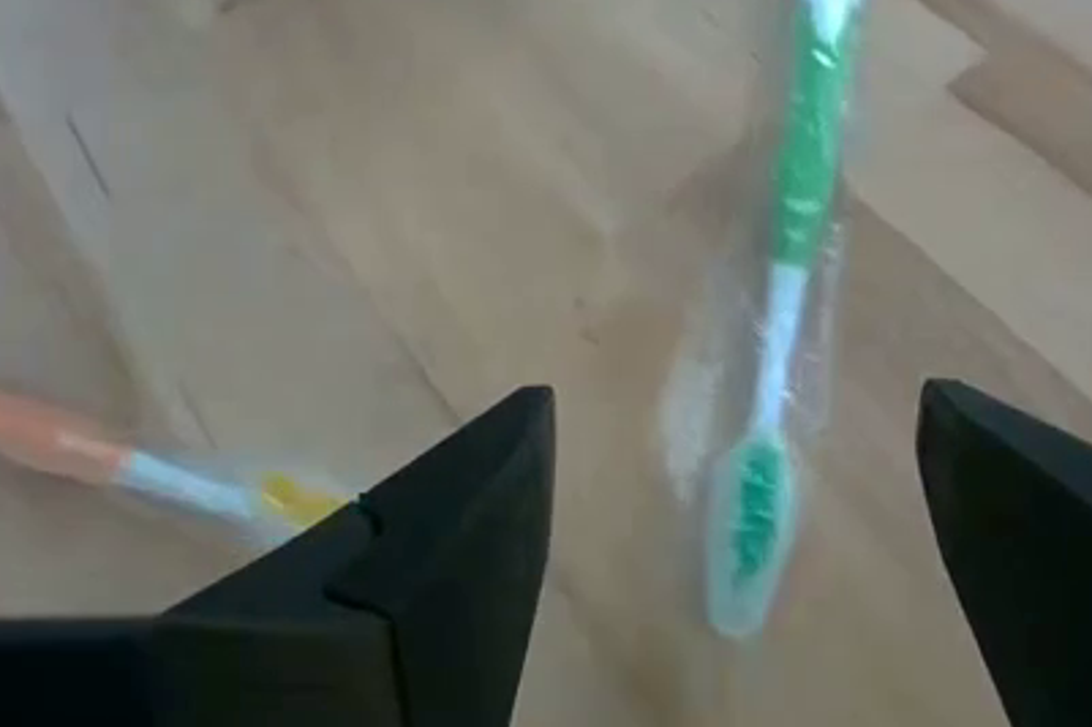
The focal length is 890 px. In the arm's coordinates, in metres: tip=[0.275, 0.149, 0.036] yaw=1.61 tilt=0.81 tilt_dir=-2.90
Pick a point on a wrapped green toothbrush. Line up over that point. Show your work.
Wrapped green toothbrush: pixel (791, 205)
Going straight down, the gripper lands at: (789, 503)
Gap right in the image ≈ 0.004 m
Gap up in the image ≈ 0.058 m
Image right, in the arm's axes = (cos(yaw), sin(yaw)) = (cos(1.61), sin(1.61)) = (-0.039, 0.999)
Image up, in the arm's axes = (-sin(yaw), cos(yaw)) = (-0.999, -0.039)
Move = gap right × image right + gap up × image up = 0.004 × (-0.039, 0.999) + 0.058 × (-0.999, -0.039) = (-0.058, 0.002) m
New position = tip + move = (0.275, 0.149) + (-0.058, 0.002) = (0.217, 0.151) m
Distance to move = √((-0.058)² + 0.002²) = 0.058 m
Already lined up (within 0.02 m)? 0.058 ≥ 0.02, so no
